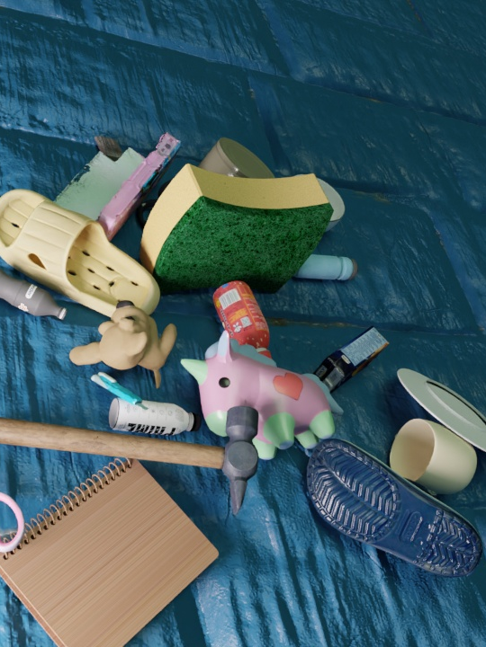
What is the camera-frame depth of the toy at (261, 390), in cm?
112.1
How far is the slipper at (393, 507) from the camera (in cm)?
109.7
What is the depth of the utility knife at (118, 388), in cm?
102.7
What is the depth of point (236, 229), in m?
1.177
